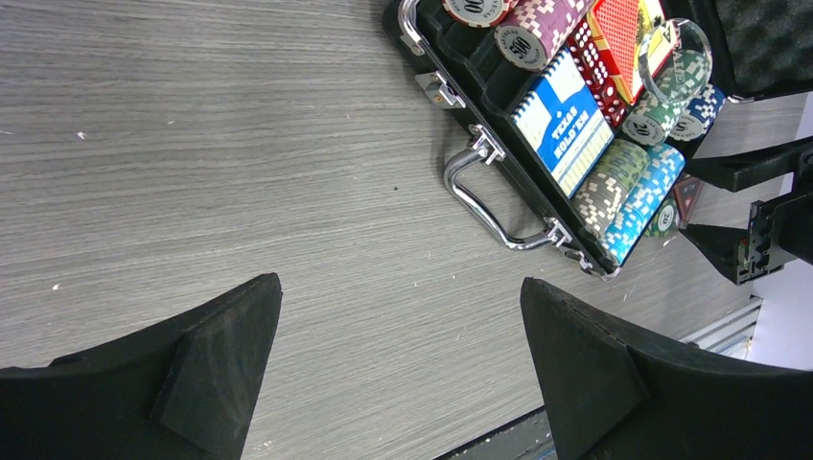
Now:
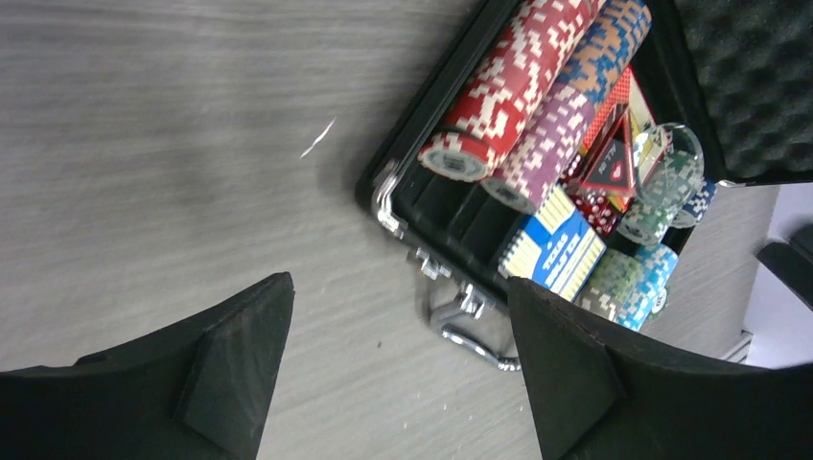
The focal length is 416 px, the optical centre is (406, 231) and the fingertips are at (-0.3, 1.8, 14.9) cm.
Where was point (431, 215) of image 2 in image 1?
[451, 44]
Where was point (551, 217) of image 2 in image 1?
[561, 84]
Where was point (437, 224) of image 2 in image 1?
[456, 50]
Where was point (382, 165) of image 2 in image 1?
out of view
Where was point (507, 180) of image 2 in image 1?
[521, 23]
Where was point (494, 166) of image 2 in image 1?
[510, 7]
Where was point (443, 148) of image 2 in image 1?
out of view
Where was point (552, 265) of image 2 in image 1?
[561, 137]
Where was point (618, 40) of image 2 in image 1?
out of view
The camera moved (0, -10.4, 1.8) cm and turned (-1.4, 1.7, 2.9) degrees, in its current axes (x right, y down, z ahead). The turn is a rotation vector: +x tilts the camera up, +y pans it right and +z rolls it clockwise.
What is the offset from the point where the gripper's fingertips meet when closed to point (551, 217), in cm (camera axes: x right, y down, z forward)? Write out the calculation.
Same point in image 1: (561, 84)
Lens distortion: small
Corrected for the turn = (561, 84) rotated by (1.4, -1.7, -2.9) degrees = (541, 67)
Shift in y = 67 − 217 = -150 px
Pixels from centre = 67 − 231 = -164 px
Depth = (focal length × move down − pixels from centre × move ahead) / shift = (416 × (-10.4) − (-164) × 1.8) / (-150) = (-4326.4 − (-295.2)) / (-150) = -4031.2 / (-150) = 26.9 cm
Right of the camera = (x − centre x) × depth / focal length = (551 − 406) × 26.9 / 416 = 9.4 cm
Down from the camera = (y − centre y) × depth / focal length = (217 − 231) × 26.9 / 416 = -0.9 cm
Offset = (right, down, depth) − fingertips = (9.4, -0.9, 26.9) − (-0.3, 1.8, 14.9) = (9.7, -2.7, 12.0) cm
Between the fingers? no
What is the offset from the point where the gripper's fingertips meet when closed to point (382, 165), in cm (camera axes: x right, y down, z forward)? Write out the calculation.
Same point in image 1: out of view, so can't triangulate
Depth by eye ≈ 19.9 cm
Right of the camera = (x − centre x) × depth / focal length = (382 − 406) × 19.9 / 416 = -1.1 cm
Down from the camera = (y − centre y) × depth / focal length = (165 − 231) × 19.9 / 416 = -3.2 cm
Offset = (right, down, depth) − fingertips = (-1.1, -3.2, 19.9) − (-0.3, 1.8, 14.9) = (-0.8, -5.0, 5.0) cm
Between the fingers? no
